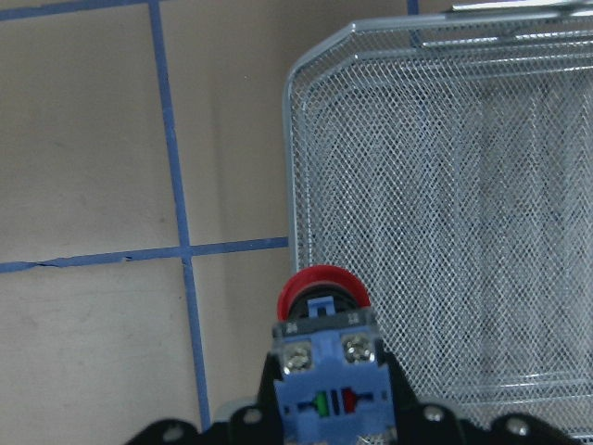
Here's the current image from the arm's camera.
Which one is deeper in the image, the spot at <19, 382> or the spot at <465, 97>?

spot at <19, 382>

Could you tell me how far apart the spot at <481, 412> and the spot at <478, 422> really are? Report lengths in inches. Number only.

13.3

I'm wondering how far the spot at <19, 382> is from the spot at <37, 237>. Report lengths in inches. Number only.

6.1

